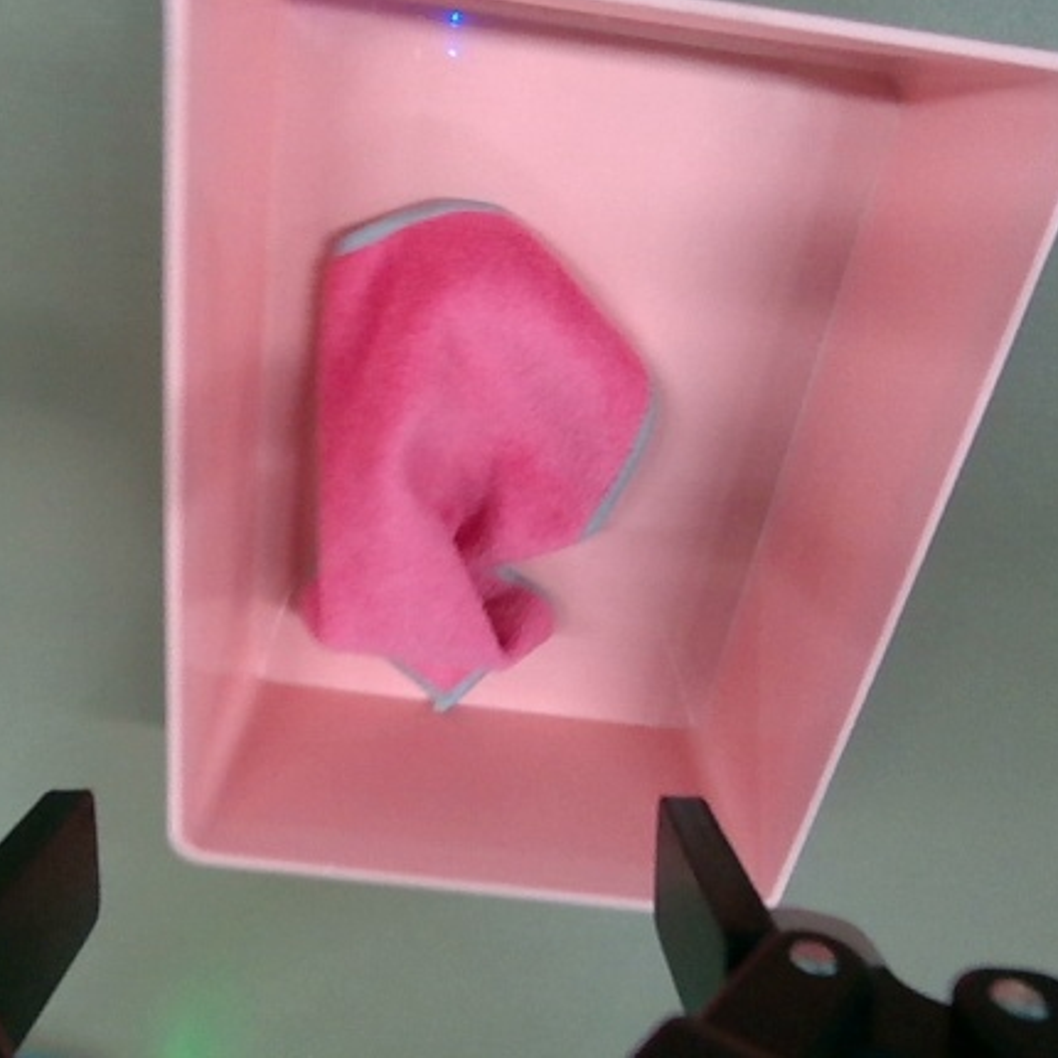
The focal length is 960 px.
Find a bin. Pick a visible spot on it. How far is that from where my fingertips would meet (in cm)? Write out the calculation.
Where the fingertips would meet: pixel (386, 818), depth ≈ 16.4 cm
Bin: pixel (837, 591), depth ≈ 35.7 cm
Forward = object depth − fingertip depth = 35.7 − 16.4 = 19.3 cm
Right of the fingertips ≈ 15.7 cm
Down from the fingertips ≈ -1.5 cm
Total distance = √(forward² + right² + down²) = √(19.3² + 15.7² + (-1.5)²) = 24.9 cm
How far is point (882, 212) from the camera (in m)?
0.350
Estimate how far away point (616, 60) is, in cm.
33.4
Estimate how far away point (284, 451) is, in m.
0.405
